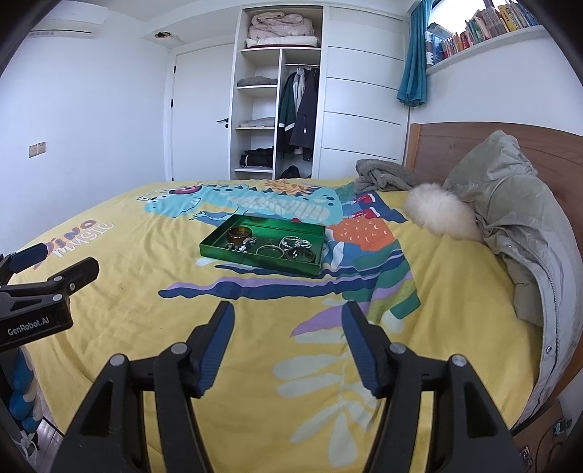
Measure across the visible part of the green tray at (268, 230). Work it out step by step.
Physical size ≈ 31.5 cm
Edge pixels: (208, 235), (322, 251)
Size in pixels = √((322 − 208)² + (251 − 235)²) = 115 px
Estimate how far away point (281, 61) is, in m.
1.395
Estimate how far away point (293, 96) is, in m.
1.576
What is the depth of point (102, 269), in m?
0.435
